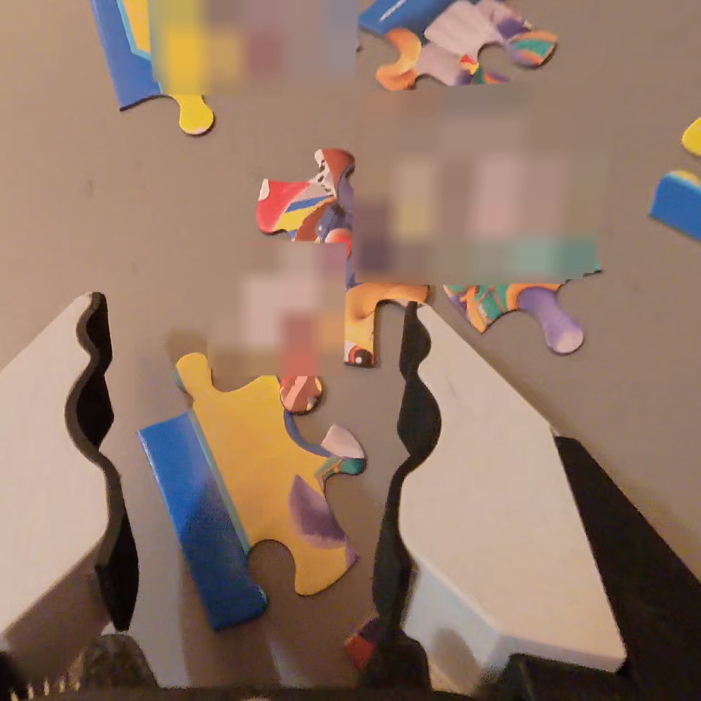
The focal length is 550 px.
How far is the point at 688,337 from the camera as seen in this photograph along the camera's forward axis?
0.607 ft

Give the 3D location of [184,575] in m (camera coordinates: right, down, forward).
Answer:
(-0.047, 0.062, 0.145)

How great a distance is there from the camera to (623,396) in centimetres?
17.7

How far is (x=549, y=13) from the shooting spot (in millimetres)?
216

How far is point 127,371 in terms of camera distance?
6.21 inches

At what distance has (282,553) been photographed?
0.494 feet

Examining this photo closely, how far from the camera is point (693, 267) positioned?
19.2 centimetres

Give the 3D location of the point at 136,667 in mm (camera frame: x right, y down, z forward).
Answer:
(-23, 34, 55)

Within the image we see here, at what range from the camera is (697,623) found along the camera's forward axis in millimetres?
70

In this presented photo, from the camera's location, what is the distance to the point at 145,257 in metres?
0.169

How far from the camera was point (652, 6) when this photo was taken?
0.221m

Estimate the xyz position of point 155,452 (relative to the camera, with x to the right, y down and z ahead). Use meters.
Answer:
(-0.058, 0.030, 0.152)
